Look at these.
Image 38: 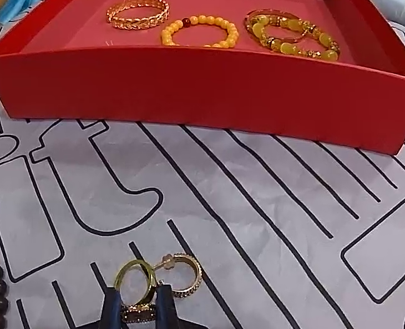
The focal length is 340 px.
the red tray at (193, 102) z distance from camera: 17.5 cm
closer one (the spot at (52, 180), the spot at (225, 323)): The spot at (225, 323)
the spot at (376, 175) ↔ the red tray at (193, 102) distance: 10.3 cm
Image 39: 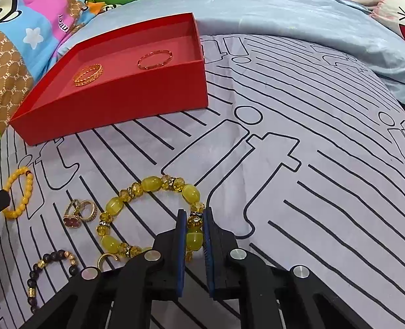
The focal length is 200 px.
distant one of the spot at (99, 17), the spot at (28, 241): The spot at (99, 17)
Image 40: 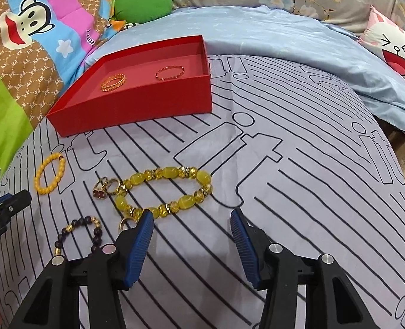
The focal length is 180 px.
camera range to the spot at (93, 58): 39.9 cm
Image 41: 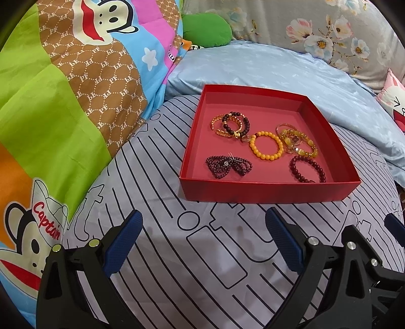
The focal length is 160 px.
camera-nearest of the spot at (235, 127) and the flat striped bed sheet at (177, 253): The flat striped bed sheet at (177, 253)
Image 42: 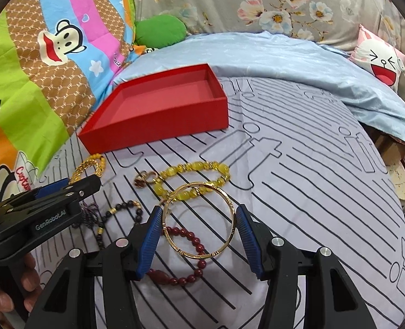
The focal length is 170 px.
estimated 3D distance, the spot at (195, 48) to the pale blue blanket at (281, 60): 38.0 cm
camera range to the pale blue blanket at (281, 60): 41.4 cm
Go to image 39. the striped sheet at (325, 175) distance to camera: 13.4 cm
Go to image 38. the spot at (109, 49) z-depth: 15.4 cm
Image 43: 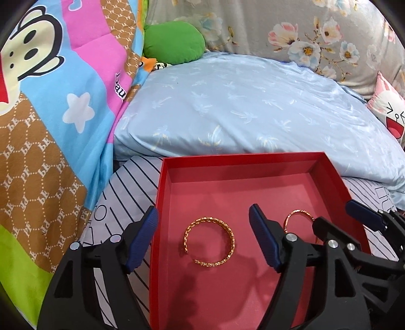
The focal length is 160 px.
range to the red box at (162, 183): 16.6 cm
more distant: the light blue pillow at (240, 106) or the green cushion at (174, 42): The green cushion
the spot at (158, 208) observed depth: 14.4 cm
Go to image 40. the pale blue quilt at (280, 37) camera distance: 36.1 cm
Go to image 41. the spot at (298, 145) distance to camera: 24.0 cm
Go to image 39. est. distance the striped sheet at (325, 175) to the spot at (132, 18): 51.2 cm
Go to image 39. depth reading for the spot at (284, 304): 6.3 cm
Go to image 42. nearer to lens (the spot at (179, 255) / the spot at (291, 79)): The spot at (179, 255)
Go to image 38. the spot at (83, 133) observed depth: 18.7 cm
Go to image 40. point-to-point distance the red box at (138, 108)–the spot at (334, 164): 23.0 cm
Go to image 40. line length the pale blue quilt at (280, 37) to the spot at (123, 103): 42.7 cm
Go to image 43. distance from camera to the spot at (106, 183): 22.9 cm
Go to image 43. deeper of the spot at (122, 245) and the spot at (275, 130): The spot at (275, 130)
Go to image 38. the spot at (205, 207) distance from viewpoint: 15.2 cm
